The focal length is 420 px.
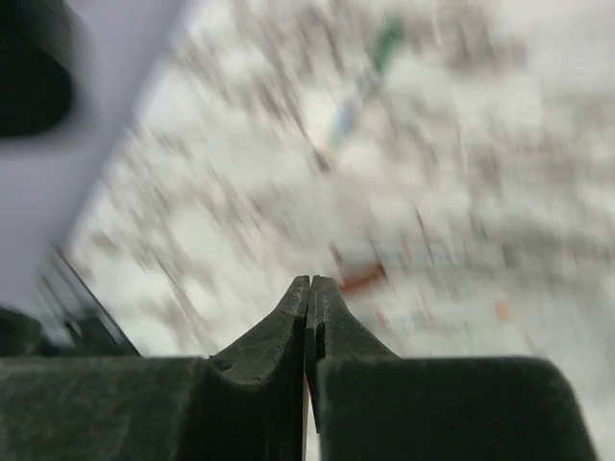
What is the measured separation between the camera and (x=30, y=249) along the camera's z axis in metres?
0.661

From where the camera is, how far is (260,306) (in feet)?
1.201

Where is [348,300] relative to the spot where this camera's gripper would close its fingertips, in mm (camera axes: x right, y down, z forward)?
(28, 33, 164)

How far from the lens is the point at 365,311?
0.985 ft

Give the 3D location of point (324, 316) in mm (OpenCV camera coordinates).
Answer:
(4, 21, 101)

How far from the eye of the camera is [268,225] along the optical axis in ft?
1.278

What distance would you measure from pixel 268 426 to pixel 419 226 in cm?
25.5

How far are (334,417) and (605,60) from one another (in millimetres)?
309

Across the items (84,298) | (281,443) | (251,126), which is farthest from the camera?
(84,298)

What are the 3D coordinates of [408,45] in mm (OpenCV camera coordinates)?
(87, -158, 350)

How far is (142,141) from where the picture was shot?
1.964 ft

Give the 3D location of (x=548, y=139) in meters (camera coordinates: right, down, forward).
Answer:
(0.154, -0.058, 0.255)

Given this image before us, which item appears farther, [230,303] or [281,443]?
[230,303]

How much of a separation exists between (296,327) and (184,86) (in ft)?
1.800

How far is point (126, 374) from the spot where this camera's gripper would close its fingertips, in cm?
11.7

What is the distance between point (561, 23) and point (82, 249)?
0.624 meters

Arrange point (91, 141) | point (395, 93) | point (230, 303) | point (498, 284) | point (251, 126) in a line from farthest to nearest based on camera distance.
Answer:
point (91, 141), point (251, 126), point (230, 303), point (395, 93), point (498, 284)

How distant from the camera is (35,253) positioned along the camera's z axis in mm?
667

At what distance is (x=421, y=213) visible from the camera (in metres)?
0.296

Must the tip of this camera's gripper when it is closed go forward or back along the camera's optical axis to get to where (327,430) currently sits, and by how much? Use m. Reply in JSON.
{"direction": "back", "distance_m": 0.118}

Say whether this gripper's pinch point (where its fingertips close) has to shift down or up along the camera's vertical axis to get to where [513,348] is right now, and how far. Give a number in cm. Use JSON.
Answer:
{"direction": "down", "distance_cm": 4.9}

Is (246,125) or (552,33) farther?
(246,125)

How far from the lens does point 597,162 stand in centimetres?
23.4

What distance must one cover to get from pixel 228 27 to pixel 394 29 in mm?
269

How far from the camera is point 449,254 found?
0.274m

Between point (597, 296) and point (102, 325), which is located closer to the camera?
point (597, 296)

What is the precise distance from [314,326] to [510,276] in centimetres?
19.4
